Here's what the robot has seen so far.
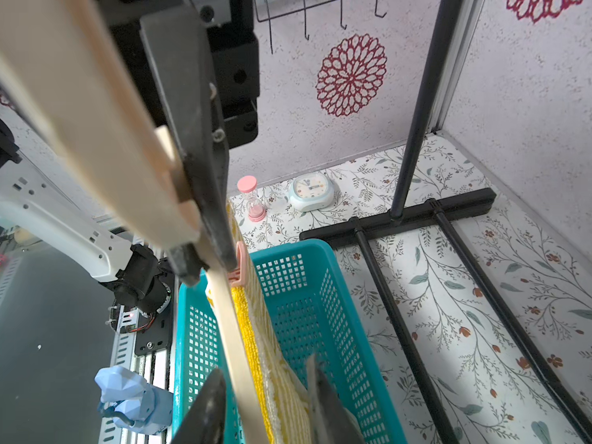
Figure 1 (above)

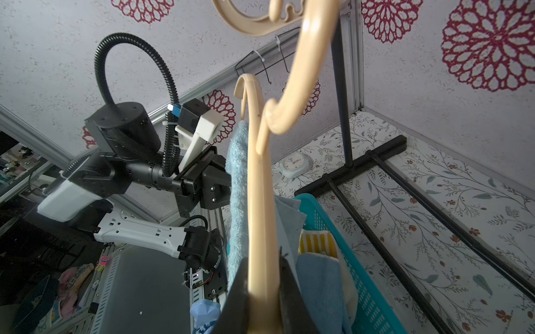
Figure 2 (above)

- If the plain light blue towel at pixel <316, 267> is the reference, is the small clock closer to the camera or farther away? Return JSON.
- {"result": "farther"}
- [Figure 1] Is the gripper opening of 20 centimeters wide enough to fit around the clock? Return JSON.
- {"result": true}
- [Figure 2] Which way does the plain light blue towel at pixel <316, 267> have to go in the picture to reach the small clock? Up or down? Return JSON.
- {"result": "up"}
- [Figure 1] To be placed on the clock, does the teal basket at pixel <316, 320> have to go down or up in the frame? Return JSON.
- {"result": "up"}
